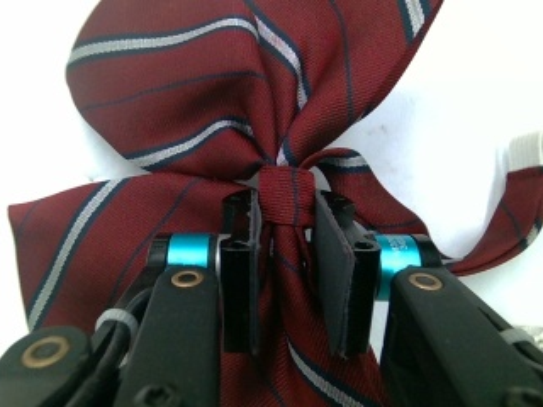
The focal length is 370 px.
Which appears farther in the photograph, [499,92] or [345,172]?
[499,92]

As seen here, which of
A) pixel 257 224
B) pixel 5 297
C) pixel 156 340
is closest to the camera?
pixel 156 340

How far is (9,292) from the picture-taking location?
120 mm

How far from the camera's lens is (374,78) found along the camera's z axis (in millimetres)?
85

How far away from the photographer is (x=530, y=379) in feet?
0.164

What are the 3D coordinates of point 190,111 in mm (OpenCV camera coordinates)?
(-21, -24, 94)

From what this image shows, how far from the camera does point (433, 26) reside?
0.135 meters

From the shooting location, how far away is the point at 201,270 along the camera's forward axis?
0.071 meters

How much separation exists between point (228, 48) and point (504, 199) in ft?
0.338

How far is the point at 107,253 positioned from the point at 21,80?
8.6 cm

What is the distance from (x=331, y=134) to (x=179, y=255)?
0.046m

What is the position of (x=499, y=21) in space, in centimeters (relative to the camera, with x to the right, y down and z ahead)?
(8.2, -6.6, 13.6)

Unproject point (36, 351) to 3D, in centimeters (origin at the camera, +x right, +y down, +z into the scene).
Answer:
(-3.6, 2.3, 5.4)

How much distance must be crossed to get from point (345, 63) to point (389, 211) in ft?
0.124

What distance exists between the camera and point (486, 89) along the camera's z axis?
13.3 cm

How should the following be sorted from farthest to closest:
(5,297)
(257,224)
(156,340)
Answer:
(5,297) → (257,224) → (156,340)

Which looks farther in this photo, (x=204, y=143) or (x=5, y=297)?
(x=5, y=297)

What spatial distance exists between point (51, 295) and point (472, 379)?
9.6cm

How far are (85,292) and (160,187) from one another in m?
0.033

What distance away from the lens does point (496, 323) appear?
6.7 cm

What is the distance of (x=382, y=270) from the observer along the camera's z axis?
3.03 inches

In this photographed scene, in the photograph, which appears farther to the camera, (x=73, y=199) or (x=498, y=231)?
(x=498, y=231)

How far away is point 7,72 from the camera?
0.130 meters
